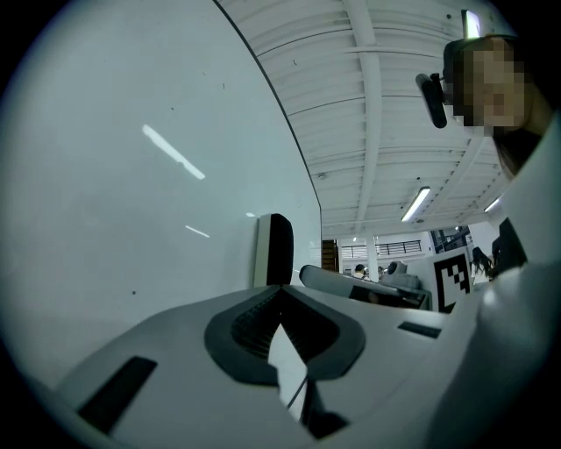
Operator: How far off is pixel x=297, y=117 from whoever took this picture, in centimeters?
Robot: About 132.5 cm from the camera.
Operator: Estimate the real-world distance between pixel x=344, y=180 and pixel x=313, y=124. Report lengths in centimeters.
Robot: Roughly 117.6 cm.
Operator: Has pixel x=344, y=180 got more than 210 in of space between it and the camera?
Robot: no
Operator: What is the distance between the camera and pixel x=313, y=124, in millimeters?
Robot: The camera is 1409 mm from pixel x=313, y=124.
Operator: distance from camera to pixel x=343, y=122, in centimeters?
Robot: Roughly 130.3 cm from the viewpoint.
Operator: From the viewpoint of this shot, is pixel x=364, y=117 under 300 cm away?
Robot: yes
